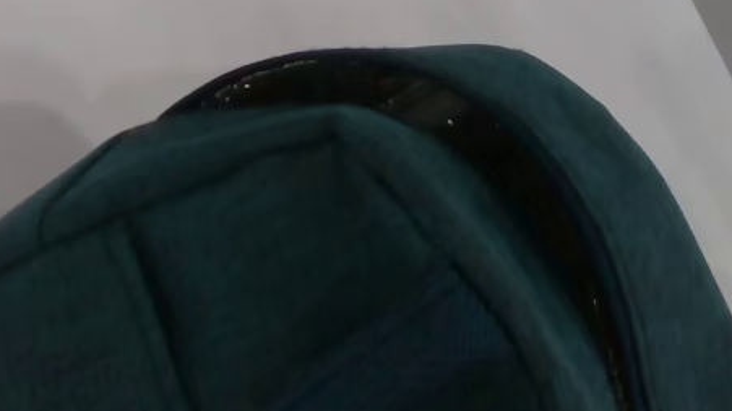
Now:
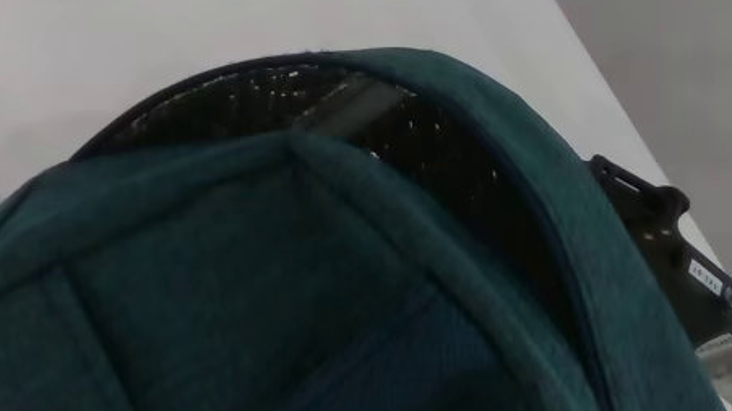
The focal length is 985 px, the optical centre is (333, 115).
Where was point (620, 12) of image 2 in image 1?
out of view
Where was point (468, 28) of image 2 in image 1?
[583, 6]
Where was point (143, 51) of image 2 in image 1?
[253, 21]
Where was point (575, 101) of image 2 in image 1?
[690, 87]
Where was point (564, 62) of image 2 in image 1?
[682, 46]
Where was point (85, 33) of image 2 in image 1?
[198, 2]
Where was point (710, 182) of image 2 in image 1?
out of view
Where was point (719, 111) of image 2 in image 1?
out of view
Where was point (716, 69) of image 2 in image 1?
out of view
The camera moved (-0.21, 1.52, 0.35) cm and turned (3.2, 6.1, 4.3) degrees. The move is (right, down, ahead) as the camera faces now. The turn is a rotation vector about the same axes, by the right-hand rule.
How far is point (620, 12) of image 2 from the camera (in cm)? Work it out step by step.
In image 1: out of view, so can't triangulate
Estimated depth ≈ 161.5 cm
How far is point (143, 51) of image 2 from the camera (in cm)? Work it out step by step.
In image 1: (253, 21)
Lens distortion: small
Without the rotation = (253, 21) rotated by (-3.2, -6.1, -4.3) degrees = (142, 86)
Disparity in y = 86 - 51 = 35 px
Pixels from centre = 86 - 115 = -29 px
Depth = (focal length · move down - pixels from centre · move ahead) / disparity = (985 · 1.52 - (-29) · 0.35) / 35 = (1497.2 - (-10.15)) / 35 = 1507.35 / 35 = 43.1 cm
